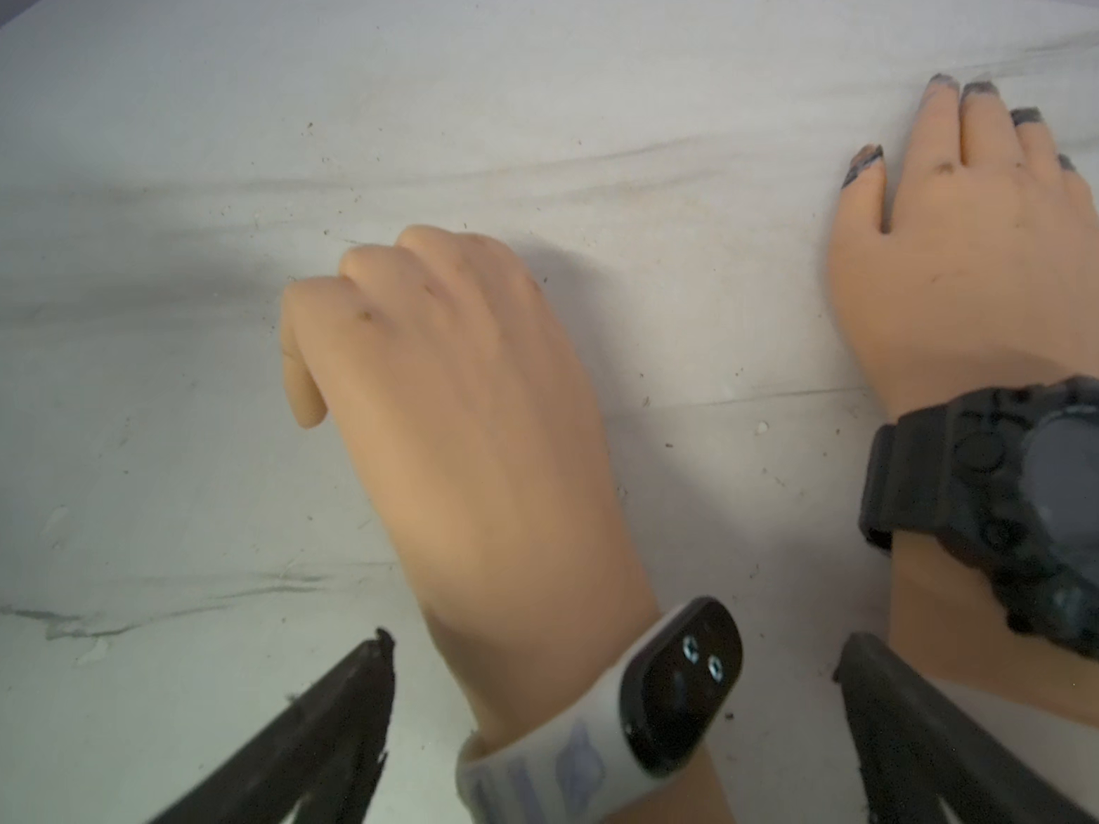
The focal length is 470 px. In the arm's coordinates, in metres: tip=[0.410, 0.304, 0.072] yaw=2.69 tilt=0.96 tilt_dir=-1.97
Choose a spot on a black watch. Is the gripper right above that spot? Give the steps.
Black watch: pixel (1057, 482)
Spot straight below the gripper: (614, 663)
Offset right in the picture: about 0.088 m
Offset up in the picture: about 0.029 m
Picture right, in the arm's axes = (cos(yaw), sin(yaw)) = (cos(2.69), sin(2.69)) = (-0.900, 0.436)
Picture up, in the arm's axes = (-sin(yaw), cos(yaw)) = (-0.436, -0.900)
Move = offset right * picture right + offset up * picture up = 0.088 * (-0.900, 0.436) + 0.029 * (-0.436, -0.900) = (-0.092, 0.012) m
New position = tip + move = (0.410, 0.304) + (-0.092, 0.012) = (0.318, 0.316) m
Distance to move = sqrt((-0.092)^2 + 0.012^2) = 0.093 m
Lined up (within 0.02 m)? 0.093 >= 0.02, so no
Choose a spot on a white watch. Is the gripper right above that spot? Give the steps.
White watch: pixel (622, 740)
Spot straight below the gripper: (614, 663)
Offset right in the picture: about 0.002 m
Offset up in the picture: about -0.011 m
Picture right, in the arm's axes = (cos(yaw), sin(yaw)) = (cos(2.69), sin(2.69)) = (-0.900, 0.436)
Picture up, in the arm's axes = (-sin(yaw), cos(yaw)) = (-0.436, -0.900)
Move = offset right * picture right + offset up * picture up = 0.002 * (-0.900, 0.436) + (-0.011) * (-0.436, -0.900) = (0.003, 0.011) m
New position = tip + move = (0.410, 0.304) + (0.003, 0.011) = (0.413, 0.315) m
Distance to move = sqrt(0.003^2 + 0.011^2) = 0.011 m
Lined up (within 0.02 m)? 0.011 < 0.02, so yes
